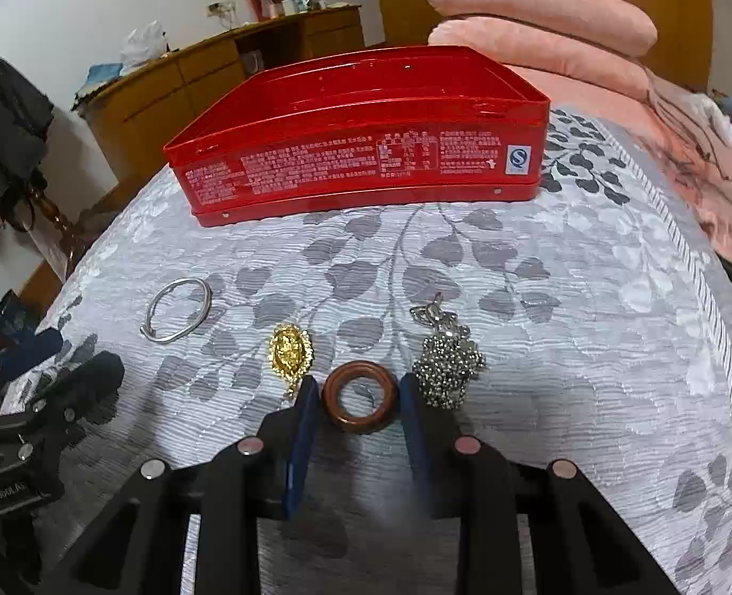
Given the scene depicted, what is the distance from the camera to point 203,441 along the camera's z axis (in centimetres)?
11.8

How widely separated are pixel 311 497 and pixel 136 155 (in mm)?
1590

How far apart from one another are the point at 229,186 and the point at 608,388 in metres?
0.234

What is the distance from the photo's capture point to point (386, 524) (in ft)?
0.301

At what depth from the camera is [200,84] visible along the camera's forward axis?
3.997ft

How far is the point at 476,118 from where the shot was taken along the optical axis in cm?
15.0

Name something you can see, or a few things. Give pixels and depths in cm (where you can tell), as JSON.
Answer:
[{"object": "silver bangle", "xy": [178, 316]}, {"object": "silver bead chain", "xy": [446, 364]}, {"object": "gold pendant", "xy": [290, 352], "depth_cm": 13.7}, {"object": "brown ring", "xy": [359, 396]}, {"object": "red tin", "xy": [364, 162], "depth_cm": 17.7}]

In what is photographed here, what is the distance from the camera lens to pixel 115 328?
167mm

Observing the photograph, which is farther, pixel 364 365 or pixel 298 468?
pixel 364 365

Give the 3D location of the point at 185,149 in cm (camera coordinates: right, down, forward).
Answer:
(-11.2, -9.3, 16.7)

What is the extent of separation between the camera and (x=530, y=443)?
10.1cm

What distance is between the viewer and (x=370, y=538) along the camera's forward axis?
0.089 m

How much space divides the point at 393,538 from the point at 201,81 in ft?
5.952

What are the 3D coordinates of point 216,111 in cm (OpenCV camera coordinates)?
(-12.9, -16.4, 23.2)

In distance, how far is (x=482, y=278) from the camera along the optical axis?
0.501ft

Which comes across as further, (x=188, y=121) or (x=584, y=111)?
(x=188, y=121)

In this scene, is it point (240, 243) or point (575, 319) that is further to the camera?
point (240, 243)

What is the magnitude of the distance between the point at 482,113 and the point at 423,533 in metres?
0.191
